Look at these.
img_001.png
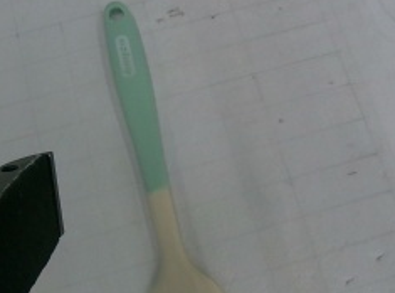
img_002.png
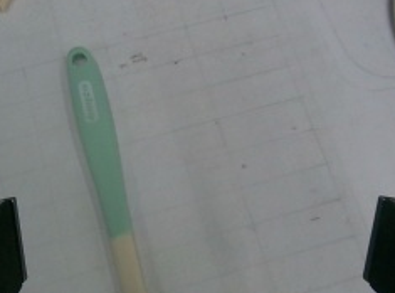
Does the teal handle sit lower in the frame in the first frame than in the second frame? No.
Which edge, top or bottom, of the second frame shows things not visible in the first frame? Top.
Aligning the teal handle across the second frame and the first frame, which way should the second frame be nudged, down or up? Up.
